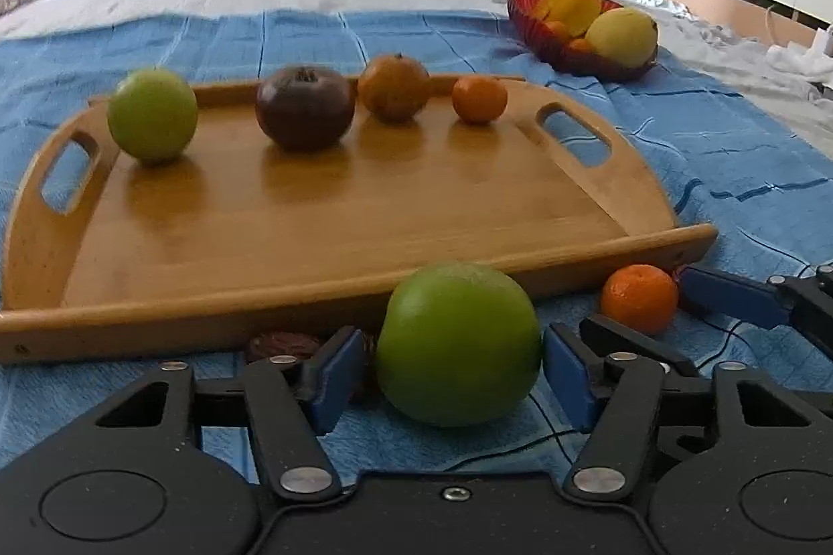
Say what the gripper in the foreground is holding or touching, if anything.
It has a round green fruit between its blue-padded fingers.

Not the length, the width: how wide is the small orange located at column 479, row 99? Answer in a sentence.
The real-world width of the small orange located at column 479, row 99 is close to 4.2 cm.

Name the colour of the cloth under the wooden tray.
The cloth under the tray is blue with some dark lines.

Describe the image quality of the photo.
The photo is slightly soft and grainy, but the main objects are clear enough to make out.

